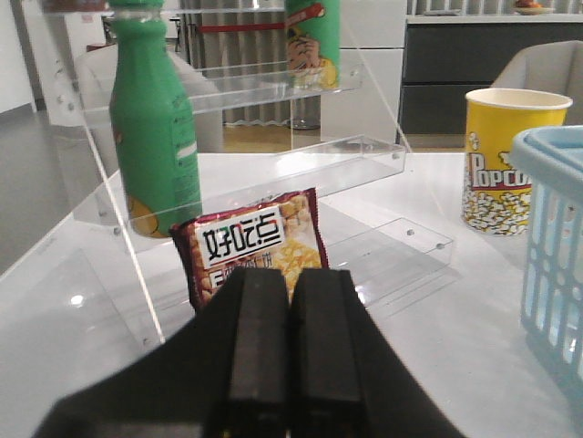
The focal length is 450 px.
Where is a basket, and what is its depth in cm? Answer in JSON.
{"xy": [547, 152], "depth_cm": 32.7}
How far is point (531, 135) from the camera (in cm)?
35.9
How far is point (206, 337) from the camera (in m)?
0.083
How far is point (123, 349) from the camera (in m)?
0.410
